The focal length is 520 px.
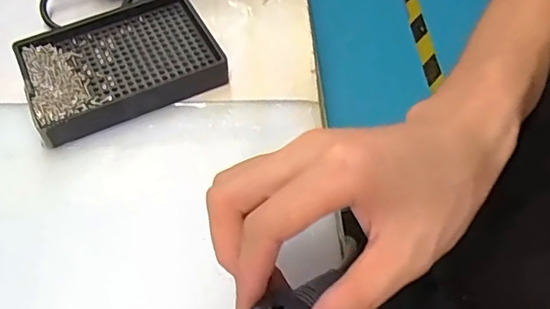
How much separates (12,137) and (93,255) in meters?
0.111

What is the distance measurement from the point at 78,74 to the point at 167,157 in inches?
3.64

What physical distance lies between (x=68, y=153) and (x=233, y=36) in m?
0.161

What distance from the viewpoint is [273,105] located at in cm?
37.8

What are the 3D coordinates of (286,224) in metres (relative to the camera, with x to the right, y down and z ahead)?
(0.004, 0.029, 0.219)

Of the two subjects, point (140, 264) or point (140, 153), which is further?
point (140, 153)

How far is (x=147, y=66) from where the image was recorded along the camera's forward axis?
37.6 cm

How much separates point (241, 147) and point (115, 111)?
90mm

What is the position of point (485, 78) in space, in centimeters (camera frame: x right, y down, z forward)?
(10.6, -3.9, 28.4)

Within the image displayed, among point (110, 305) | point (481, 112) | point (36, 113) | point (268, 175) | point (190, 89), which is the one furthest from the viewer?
point (190, 89)

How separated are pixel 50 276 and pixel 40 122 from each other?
102 mm

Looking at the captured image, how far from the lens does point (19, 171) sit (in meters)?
0.334

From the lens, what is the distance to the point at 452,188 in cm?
23.6

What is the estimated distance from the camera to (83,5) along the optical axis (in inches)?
16.82

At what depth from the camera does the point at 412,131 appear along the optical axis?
0.820ft

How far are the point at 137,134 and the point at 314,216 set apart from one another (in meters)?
0.185

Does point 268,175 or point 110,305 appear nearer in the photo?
point 268,175

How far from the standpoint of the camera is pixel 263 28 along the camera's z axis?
42.8 centimetres

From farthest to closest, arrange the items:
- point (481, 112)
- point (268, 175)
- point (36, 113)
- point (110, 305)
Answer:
1. point (36, 113)
2. point (110, 305)
3. point (481, 112)
4. point (268, 175)

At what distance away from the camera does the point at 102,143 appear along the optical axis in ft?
1.157

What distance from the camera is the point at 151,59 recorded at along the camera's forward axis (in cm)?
38.0

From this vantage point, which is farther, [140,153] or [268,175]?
[140,153]

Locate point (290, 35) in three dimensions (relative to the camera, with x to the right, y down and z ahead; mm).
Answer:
(11, -95, 422)
